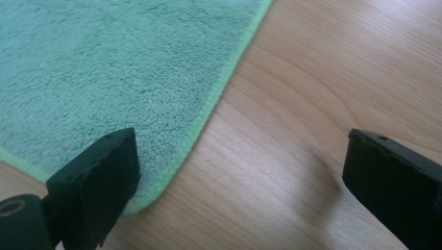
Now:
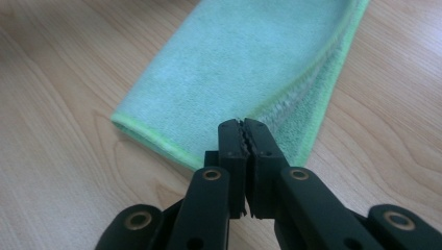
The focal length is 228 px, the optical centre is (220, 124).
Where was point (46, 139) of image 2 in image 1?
out of view
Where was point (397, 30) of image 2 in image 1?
out of view
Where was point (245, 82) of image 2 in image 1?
[147, 53]
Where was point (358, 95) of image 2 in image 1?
[289, 55]
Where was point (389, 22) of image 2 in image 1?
out of view
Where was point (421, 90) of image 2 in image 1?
[358, 43]
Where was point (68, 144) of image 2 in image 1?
out of view
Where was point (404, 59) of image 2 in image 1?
[337, 11]
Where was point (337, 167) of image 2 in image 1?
[271, 146]
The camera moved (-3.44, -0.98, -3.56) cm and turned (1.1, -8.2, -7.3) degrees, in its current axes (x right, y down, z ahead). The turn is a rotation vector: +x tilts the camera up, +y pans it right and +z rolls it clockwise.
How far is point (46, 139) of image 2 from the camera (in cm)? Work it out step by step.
In image 1: out of view, so can't triangulate
Depth by eye ≈ 15.2 cm
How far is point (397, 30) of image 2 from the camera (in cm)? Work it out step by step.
In image 1: out of view, so can't triangulate
Depth by eye ≈ 17.9 cm
